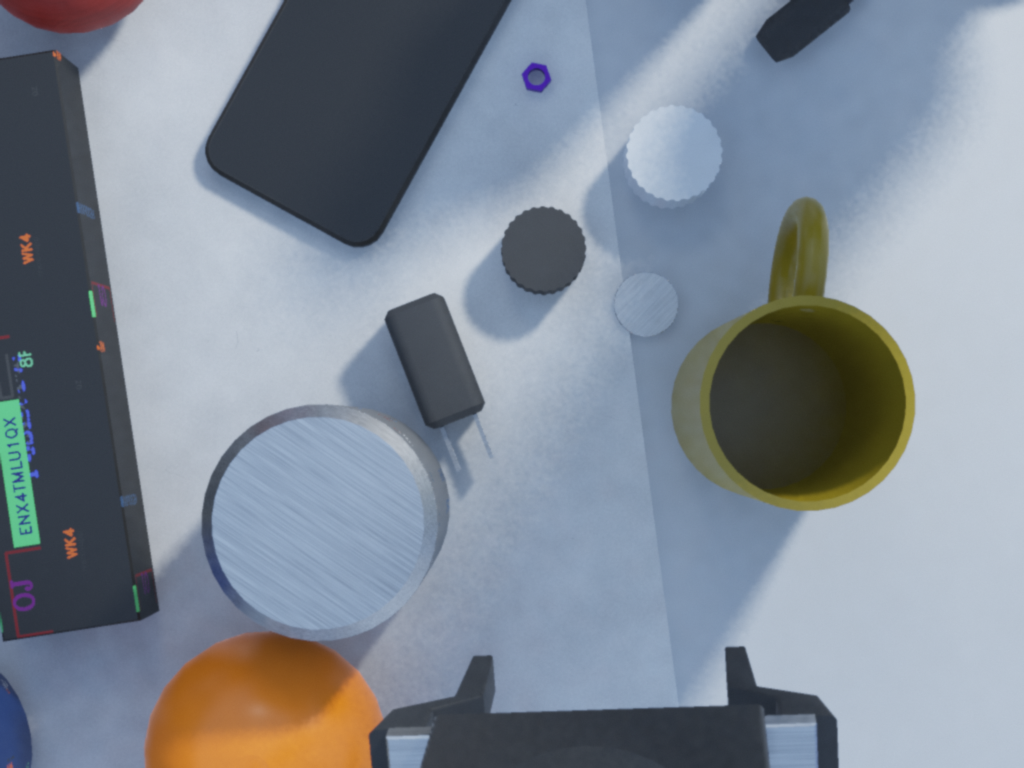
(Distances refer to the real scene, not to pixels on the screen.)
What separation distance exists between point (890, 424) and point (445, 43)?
21.8 centimetres

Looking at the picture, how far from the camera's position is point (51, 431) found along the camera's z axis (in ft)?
2.214

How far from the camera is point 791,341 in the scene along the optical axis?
708 mm

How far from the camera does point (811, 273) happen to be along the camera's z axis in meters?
0.613

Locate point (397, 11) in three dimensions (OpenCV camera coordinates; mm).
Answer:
(-42, -136, 706)

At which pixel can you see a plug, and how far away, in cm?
(436, 365), 68.3 cm

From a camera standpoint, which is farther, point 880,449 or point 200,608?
point 200,608

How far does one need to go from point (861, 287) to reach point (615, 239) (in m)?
0.092

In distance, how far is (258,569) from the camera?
600 mm

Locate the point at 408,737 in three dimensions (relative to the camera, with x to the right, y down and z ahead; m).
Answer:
(-0.024, 0.082, 0.450)

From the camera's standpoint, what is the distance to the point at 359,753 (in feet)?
2.122

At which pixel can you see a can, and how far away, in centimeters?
[324,520], 60.0 centimeters

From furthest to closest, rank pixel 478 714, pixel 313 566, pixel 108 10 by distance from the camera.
pixel 108 10 → pixel 313 566 → pixel 478 714

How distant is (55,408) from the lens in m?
0.675

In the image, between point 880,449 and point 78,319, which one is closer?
point 880,449

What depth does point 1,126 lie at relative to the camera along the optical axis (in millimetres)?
677

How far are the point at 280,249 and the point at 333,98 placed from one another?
59mm

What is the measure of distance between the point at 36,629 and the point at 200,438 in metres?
0.091

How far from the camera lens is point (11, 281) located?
676 millimetres
